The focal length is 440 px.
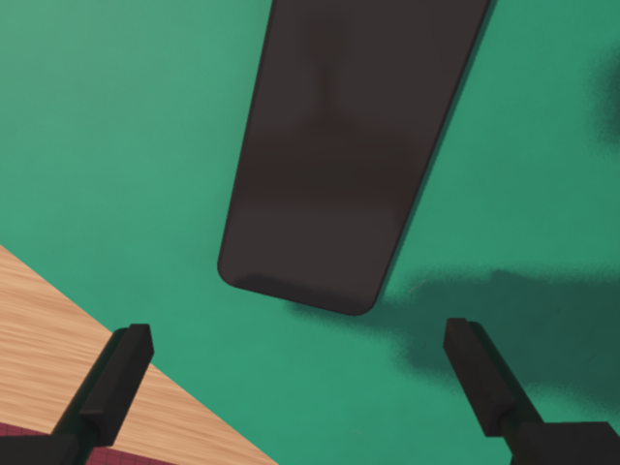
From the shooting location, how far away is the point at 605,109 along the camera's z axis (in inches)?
6.72

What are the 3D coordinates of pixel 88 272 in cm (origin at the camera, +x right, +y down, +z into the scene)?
(-10.2, 1.9, 20.5)

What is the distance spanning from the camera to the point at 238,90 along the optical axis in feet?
0.56

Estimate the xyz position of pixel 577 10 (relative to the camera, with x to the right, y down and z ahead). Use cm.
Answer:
(9.5, -7.9, 15.8)

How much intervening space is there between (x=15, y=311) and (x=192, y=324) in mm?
85

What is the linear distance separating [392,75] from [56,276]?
0.17 m

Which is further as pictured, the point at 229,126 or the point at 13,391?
the point at 13,391

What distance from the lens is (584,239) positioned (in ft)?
0.63

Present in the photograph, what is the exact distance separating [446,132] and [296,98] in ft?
0.20

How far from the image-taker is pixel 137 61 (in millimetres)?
169

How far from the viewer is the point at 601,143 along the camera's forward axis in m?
0.18

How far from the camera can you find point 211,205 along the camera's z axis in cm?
19.0

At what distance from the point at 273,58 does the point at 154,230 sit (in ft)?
0.30

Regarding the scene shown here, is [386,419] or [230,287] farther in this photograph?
[386,419]

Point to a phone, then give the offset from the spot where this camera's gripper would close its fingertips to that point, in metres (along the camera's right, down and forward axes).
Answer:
[340, 143], offset (0.015, -0.068, 0.022)

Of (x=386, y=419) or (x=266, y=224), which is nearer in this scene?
(x=266, y=224)

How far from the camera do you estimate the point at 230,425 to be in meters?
0.24

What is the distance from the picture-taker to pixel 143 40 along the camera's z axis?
166mm
